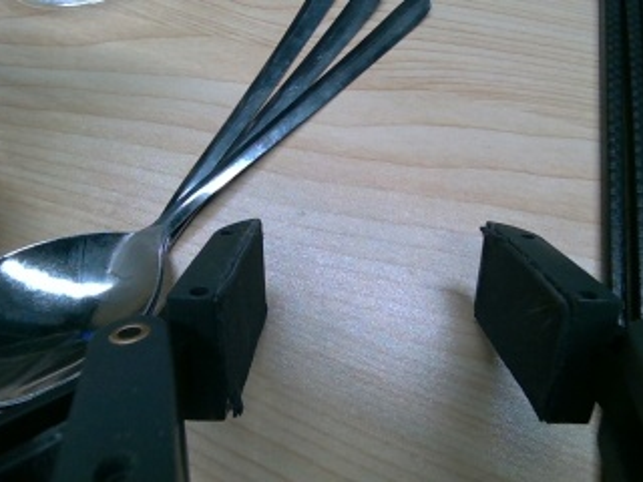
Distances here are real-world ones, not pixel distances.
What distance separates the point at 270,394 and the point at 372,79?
10.6cm

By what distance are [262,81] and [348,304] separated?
84 millimetres

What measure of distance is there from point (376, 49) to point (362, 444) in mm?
128

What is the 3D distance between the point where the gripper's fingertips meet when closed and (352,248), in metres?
0.008

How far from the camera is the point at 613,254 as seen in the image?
0.368 feet

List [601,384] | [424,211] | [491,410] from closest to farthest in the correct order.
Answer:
[601,384] → [491,410] → [424,211]

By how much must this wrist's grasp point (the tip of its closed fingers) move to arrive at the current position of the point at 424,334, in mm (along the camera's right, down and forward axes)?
(12, 16, -8)

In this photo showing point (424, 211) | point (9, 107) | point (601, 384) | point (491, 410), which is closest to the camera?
point (601, 384)

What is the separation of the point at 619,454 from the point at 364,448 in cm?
4.8

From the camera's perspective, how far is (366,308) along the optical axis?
0.108 metres

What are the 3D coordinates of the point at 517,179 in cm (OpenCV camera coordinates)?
(5.8, -1.8, 12.6)

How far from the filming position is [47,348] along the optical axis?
88mm

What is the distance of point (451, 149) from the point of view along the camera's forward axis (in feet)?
0.433

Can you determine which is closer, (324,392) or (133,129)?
(324,392)

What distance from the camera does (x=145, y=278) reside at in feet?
0.332

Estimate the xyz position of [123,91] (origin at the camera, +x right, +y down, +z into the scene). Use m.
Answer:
(-0.065, -0.049, 0.146)

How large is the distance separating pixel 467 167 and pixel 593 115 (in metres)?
0.050

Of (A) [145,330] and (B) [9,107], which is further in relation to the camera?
(B) [9,107]

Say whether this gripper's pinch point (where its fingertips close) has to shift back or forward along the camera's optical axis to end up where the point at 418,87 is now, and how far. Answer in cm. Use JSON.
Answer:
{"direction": "forward", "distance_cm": 3.3}

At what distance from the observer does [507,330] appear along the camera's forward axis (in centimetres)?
8.1

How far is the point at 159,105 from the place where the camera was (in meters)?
0.142

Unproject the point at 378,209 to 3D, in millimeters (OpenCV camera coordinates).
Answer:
(16, -9, 122)

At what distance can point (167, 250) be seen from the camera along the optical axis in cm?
11.4

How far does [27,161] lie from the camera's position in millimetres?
132

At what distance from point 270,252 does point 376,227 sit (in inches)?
1.16

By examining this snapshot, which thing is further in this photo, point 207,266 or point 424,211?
point 424,211

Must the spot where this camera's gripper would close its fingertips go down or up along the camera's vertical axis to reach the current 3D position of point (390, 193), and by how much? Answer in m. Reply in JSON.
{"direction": "up", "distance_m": 0.020}
